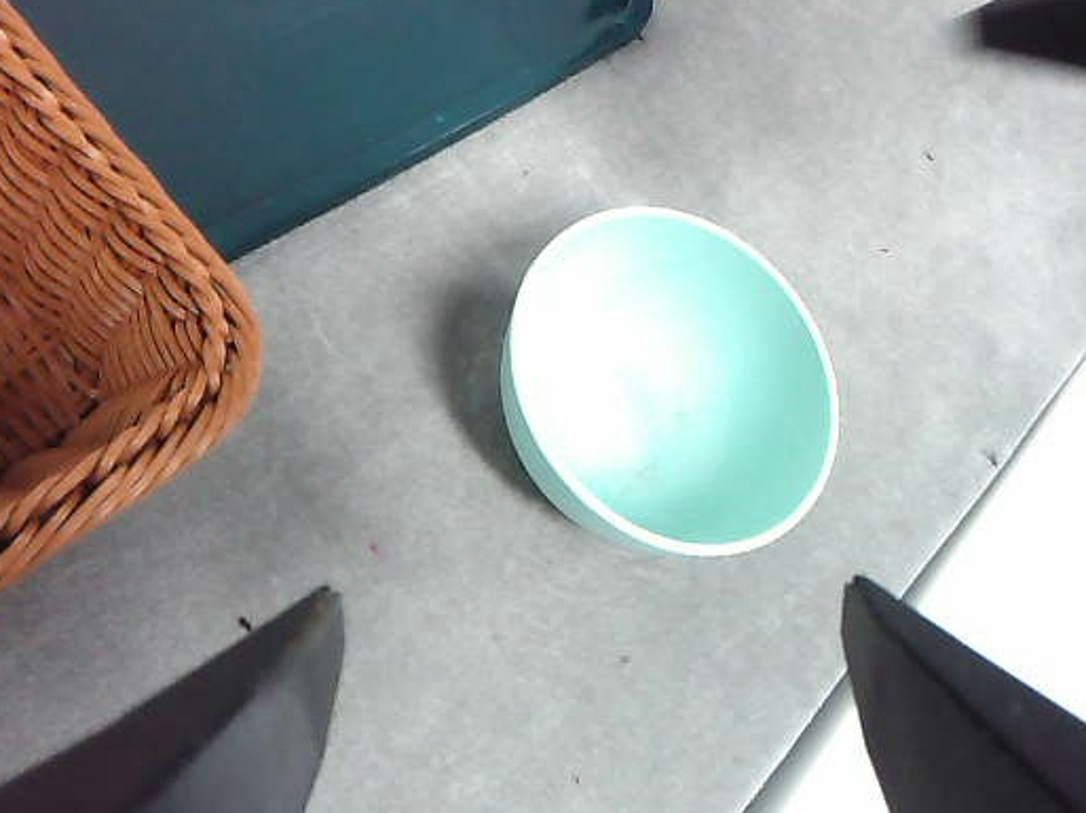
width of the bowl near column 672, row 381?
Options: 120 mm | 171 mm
120 mm
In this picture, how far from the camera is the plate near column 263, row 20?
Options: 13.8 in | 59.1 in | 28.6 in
13.8 in
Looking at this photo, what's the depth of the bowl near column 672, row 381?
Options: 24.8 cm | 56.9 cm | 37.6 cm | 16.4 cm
37.6 cm
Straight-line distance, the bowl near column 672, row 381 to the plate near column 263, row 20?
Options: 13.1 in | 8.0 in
8.0 in
